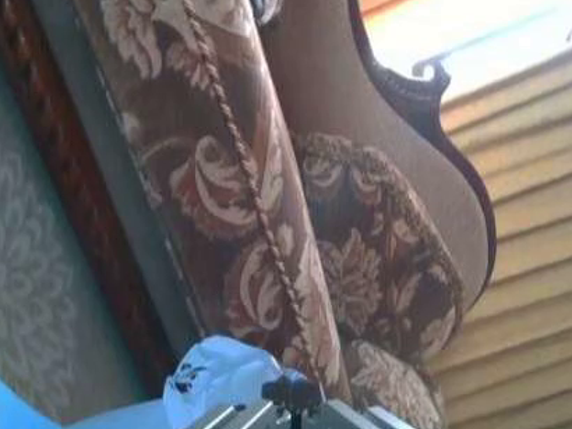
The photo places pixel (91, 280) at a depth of 0.9 m.
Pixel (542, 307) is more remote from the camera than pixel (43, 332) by 2.0 m.
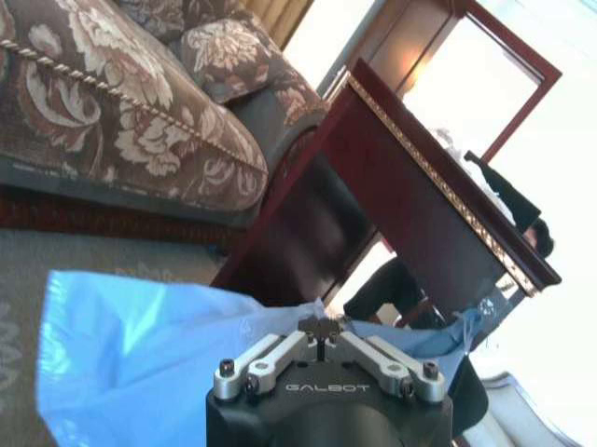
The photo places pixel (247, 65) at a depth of 1.2 m.
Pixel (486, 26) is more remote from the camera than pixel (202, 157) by 1.8 m.
